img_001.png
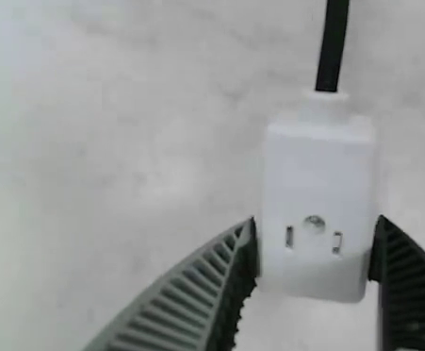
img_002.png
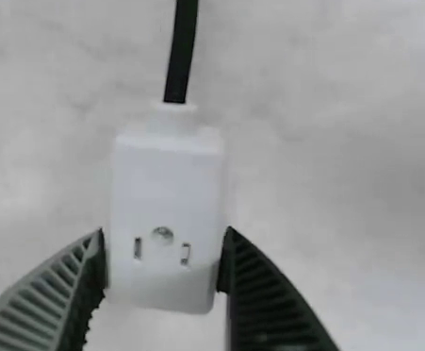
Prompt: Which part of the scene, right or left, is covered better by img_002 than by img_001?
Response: right

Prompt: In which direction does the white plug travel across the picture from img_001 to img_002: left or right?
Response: left

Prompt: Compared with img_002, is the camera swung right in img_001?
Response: no

